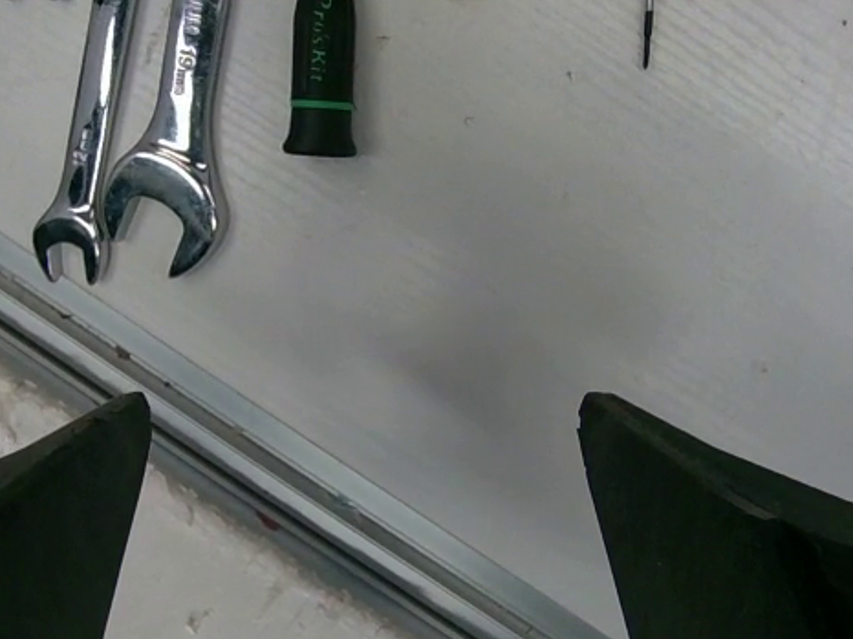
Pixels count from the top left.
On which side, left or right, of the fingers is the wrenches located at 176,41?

Should be left.

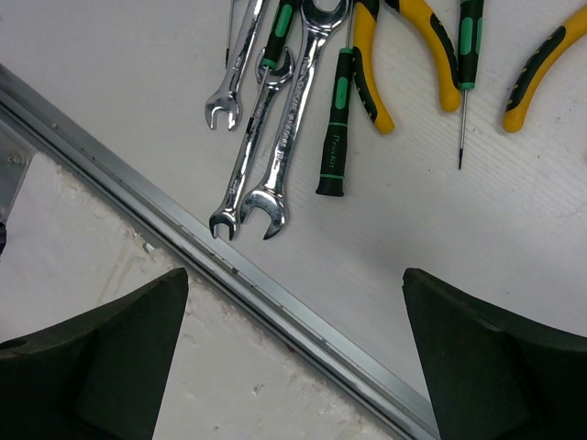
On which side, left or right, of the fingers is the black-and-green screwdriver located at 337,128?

Should be right.

